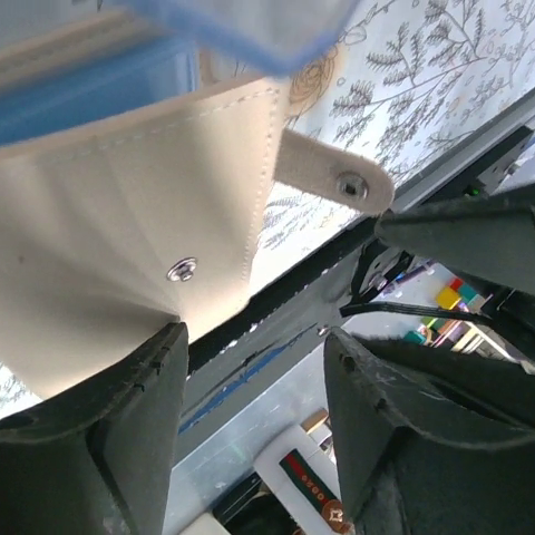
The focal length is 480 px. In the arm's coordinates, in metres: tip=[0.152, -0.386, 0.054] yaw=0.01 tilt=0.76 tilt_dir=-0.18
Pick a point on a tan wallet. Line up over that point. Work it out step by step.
Tan wallet: at (75, 236)
Spot straight below the gripper: (221, 301)
Gap right in the image: about -0.030 m
Gap up in the image: about 0.058 m
Image right, in the arm's axes = (cos(yaw), sin(yaw)) = (cos(0.01), sin(0.01)) = (1.000, 0.010)
Image up, in the arm's axes = (-sin(yaw), cos(yaw)) = (-0.010, 1.000)
Move = gap right * image right + gap up * image up = -0.030 * (1.000, 0.010) + 0.058 * (-0.010, 1.000) = (-0.031, 0.058) m
Target = tip + move = (0.152, -0.386) + (-0.031, 0.058) = (0.121, -0.328) m
Length of the move = sqrt((-0.031)^2 + 0.058^2) = 0.066 m
Already lined up (within 0.02 m)? 0.066 >= 0.02, so no
